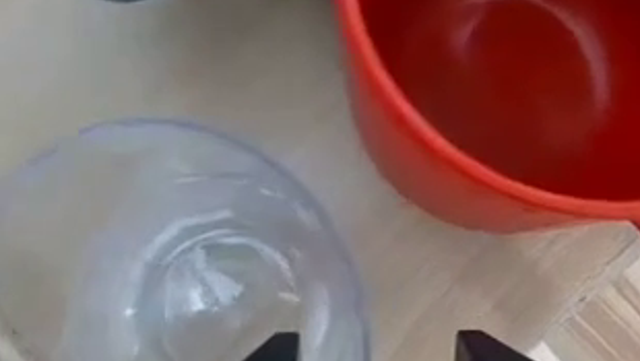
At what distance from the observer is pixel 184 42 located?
0.20 meters

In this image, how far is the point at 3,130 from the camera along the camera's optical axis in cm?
20.2

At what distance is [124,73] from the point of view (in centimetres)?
20.2

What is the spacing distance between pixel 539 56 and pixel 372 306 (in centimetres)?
8.4

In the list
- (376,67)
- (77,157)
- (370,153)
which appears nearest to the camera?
(376,67)

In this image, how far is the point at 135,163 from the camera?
199 mm

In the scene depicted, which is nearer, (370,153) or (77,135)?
(370,153)

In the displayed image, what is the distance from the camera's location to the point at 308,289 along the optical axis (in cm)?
19.2

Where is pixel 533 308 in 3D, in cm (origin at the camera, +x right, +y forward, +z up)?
(6.1, 18.8, -3.7)

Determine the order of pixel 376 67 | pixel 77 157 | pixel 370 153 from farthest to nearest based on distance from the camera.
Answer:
pixel 77 157 > pixel 370 153 > pixel 376 67

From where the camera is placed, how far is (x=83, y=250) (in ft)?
0.65

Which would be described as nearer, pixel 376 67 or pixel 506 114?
pixel 376 67

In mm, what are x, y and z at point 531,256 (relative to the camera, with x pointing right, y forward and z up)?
(60, 190, -22)

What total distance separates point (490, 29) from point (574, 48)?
24 mm

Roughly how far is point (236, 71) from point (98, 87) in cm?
4.2

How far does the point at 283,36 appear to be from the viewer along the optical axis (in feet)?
0.66

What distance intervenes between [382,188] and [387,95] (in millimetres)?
91

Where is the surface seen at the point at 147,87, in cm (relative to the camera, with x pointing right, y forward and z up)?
(-5.1, 20.1, 2.7)

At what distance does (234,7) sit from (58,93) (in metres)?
0.06

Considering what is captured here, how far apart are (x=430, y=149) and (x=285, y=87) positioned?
102 millimetres

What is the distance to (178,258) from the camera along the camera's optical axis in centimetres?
19.5

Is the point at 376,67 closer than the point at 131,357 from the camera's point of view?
Yes

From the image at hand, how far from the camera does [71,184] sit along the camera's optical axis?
0.654 feet
